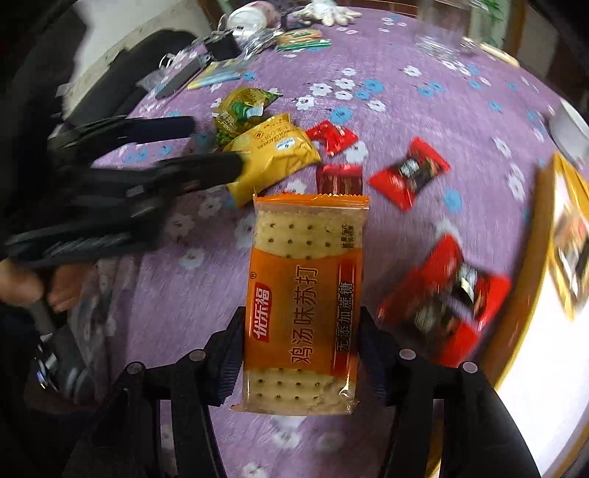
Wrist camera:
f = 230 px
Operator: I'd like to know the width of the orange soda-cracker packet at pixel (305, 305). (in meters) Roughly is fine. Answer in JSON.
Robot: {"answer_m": 0.05}
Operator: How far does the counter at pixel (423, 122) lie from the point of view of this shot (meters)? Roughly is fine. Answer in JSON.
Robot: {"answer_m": 0.17}
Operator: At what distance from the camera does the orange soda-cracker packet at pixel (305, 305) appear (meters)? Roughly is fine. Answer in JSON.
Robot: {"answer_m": 0.10}
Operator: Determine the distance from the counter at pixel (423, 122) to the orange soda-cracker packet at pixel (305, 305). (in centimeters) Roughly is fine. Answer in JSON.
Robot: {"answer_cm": 20}
